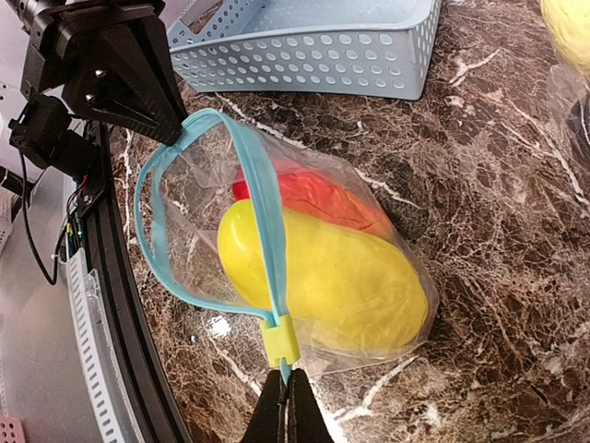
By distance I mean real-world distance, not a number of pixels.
[INFO] Euclidean distance the point at (21, 298) to the point at (336, 290): 585 mm
[INFO] 3D distance between the point at (331, 118) and the point at (239, 32): 236 mm
[INFO] the point at (239, 32) depth from viewpoint: 382 mm
[INFO] true distance the point at (35, 368) to the point at (128, 181): 323 mm
[INFO] estimated depth of the point at (336, 290): 128 mm
[INFO] camera-to-point at (35, 368) distance: 332 mm
[INFO] distance from camera to the point at (21, 298): 418 mm
